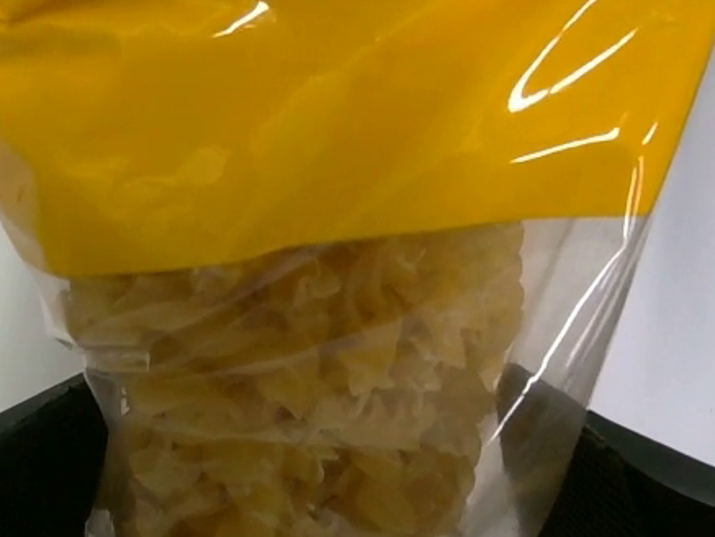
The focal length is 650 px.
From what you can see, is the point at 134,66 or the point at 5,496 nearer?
the point at 134,66

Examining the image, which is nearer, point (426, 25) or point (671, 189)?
point (426, 25)

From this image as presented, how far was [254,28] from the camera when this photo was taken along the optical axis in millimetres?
74

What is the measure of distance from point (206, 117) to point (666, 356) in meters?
0.572

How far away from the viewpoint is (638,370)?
21.16 inches

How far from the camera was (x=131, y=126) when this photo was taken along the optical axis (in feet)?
0.243

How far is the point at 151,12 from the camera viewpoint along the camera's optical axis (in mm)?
72

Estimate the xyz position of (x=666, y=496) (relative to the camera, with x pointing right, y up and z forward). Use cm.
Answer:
(3.7, -2.7, 7.6)

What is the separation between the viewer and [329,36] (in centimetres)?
7.5

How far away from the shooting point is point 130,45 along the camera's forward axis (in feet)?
0.237

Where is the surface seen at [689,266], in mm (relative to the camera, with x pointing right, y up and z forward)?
(314, 2, 618)

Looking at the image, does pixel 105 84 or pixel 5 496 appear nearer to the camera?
pixel 105 84

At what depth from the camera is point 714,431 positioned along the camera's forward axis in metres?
0.566

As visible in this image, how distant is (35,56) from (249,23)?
0.082 feet

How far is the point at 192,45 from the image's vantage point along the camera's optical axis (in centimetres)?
7.3

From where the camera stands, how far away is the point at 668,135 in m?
0.078

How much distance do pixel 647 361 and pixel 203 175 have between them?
543 mm

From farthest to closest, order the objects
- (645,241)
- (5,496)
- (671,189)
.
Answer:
(671,189), (645,241), (5,496)

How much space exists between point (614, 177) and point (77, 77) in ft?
0.207

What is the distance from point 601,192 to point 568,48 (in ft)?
0.056

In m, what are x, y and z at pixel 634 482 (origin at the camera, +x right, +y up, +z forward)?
(0.036, -0.028, 0.083)

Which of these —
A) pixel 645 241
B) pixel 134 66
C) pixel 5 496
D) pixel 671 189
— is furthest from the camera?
pixel 671 189
